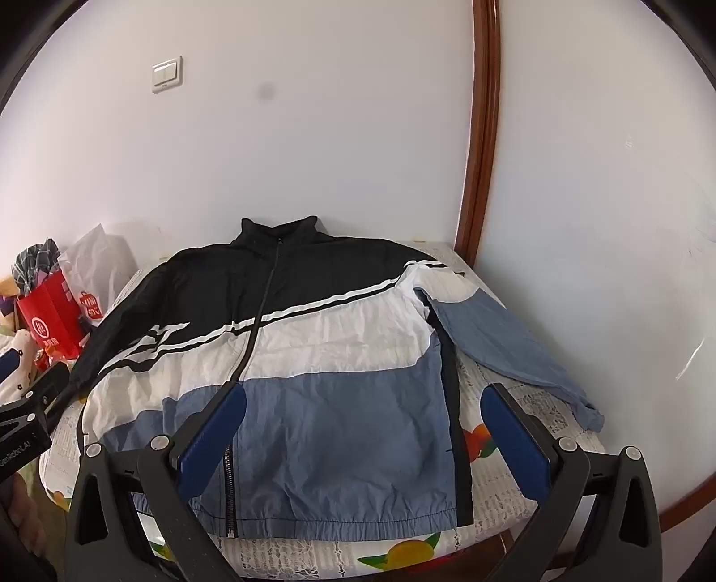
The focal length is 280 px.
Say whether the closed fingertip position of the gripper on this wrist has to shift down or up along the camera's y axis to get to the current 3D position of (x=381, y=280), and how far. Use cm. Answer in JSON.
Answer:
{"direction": "up", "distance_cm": 8.5}

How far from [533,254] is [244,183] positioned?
2.146 ft

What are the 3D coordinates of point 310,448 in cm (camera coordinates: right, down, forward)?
(-5.7, 14.1, 24.3)

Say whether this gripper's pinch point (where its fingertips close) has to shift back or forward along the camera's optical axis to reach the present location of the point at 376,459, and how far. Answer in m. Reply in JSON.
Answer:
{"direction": "forward", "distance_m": 0.116}

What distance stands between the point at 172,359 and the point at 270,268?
0.289m

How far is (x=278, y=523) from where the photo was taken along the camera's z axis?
0.183m

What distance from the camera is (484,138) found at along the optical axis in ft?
1.700

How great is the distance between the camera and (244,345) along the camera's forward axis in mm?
374

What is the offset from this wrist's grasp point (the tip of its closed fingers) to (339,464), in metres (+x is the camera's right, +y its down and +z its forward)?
(-0.029, 0.117, 0.107)

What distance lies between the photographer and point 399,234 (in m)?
0.703

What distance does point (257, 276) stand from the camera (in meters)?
0.530

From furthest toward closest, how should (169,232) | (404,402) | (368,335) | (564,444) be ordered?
(169,232)
(368,335)
(404,402)
(564,444)

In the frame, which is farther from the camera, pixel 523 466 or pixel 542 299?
pixel 542 299

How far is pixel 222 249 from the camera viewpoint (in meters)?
0.573

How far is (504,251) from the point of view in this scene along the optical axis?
592 millimetres

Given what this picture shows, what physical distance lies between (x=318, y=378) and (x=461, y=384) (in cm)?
19.2

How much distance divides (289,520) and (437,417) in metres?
0.194

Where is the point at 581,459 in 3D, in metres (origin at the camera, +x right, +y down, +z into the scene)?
(0.062, 0.045, 0.053)

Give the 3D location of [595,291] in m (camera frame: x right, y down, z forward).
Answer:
(0.382, -0.023, 0.350)

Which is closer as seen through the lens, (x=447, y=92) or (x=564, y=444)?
(x=564, y=444)

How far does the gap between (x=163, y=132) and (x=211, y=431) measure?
0.702m

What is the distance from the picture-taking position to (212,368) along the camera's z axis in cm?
32.4

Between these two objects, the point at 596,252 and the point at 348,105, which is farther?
the point at 348,105

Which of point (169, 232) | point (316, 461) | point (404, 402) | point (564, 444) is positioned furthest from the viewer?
point (169, 232)

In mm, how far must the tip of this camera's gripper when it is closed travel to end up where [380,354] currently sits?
230

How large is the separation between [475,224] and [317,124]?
45.6 cm

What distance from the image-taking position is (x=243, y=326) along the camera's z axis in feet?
1.350
